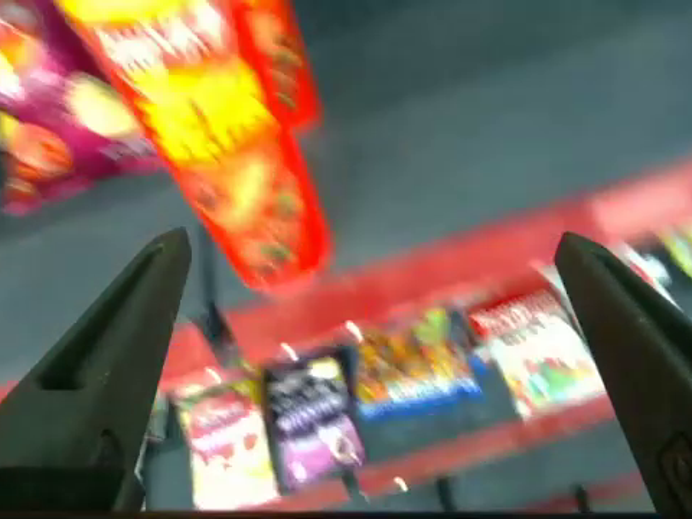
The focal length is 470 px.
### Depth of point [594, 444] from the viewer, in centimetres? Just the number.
88.6

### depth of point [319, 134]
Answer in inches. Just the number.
14.7

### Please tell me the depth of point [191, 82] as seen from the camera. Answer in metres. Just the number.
0.178

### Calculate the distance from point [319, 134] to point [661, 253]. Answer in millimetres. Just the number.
605

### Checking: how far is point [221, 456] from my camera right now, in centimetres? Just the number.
63.5

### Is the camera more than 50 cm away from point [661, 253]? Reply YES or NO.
YES

